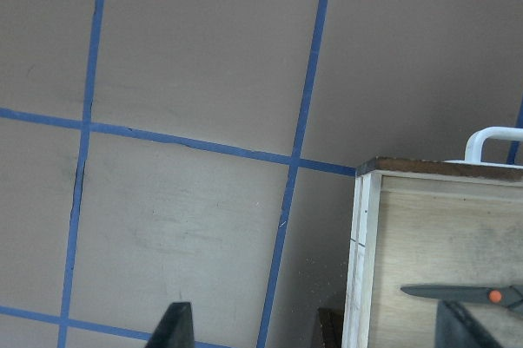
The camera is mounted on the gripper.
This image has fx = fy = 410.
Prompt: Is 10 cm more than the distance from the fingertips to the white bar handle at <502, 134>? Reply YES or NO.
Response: NO

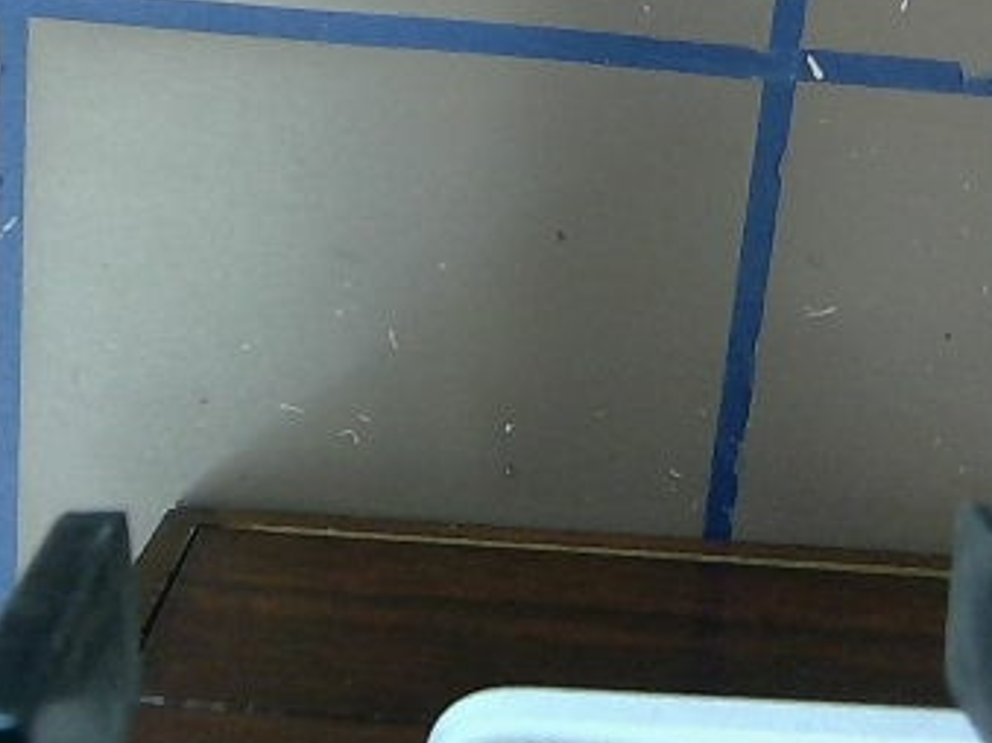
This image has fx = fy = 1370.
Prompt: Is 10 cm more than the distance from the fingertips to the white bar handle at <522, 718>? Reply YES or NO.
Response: NO

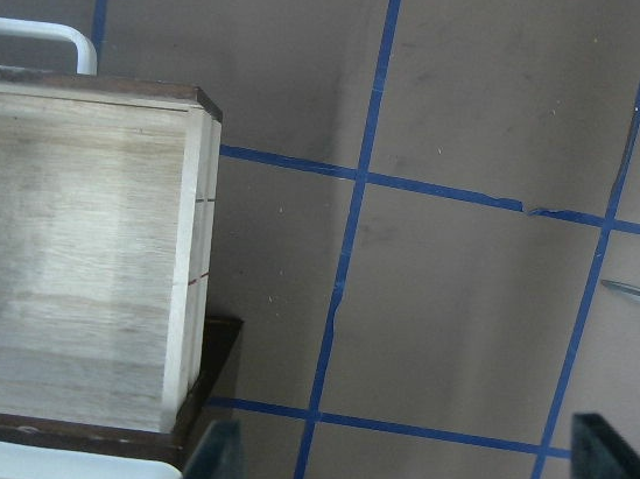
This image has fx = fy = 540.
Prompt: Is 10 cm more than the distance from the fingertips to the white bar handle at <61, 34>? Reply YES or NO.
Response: NO

